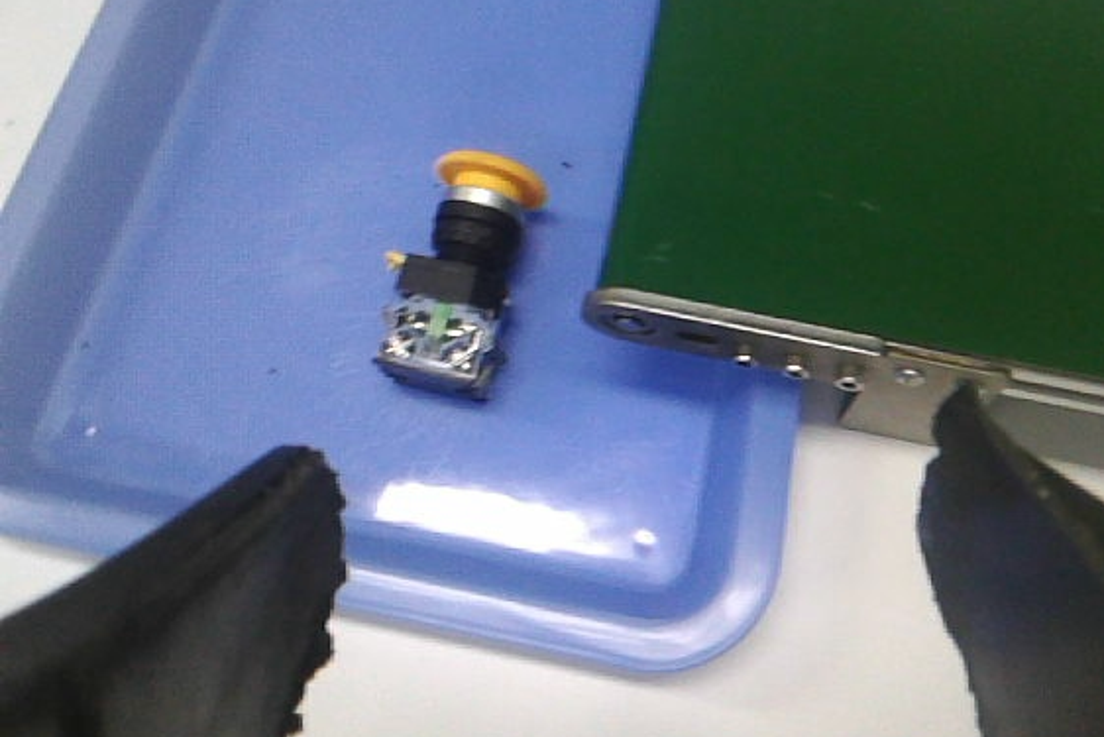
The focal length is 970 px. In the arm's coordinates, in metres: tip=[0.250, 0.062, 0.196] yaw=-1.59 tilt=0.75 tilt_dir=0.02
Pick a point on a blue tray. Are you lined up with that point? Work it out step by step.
Blue tray: at (321, 22)
Spot straight below the gripper: (626, 628)
Gap right in the picture ~ -0.121 m
Gap up in the picture ~ 0.218 m
Picture right, in the arm's axes = (cos(yaw), sin(yaw)) = (cos(-1.59), sin(-1.59)) = (-0.019, -1.000)
Picture up, in the arm's axes = (-sin(yaw), cos(yaw)) = (1.000, -0.019)
Move = gap right * picture right + gap up * picture up = -0.121 * (-0.019, -1.000) + 0.218 * (1.000, -0.019) = (0.220, 0.117) m
Goal = tip + move = (0.250, 0.062) + (0.220, 0.117) = (0.470, 0.179) m
Distance to move = sqrt(0.220**2 + 0.117**2) = 0.249 m
Lined up (within 0.02 m)? 0.249 >= 0.02, so no
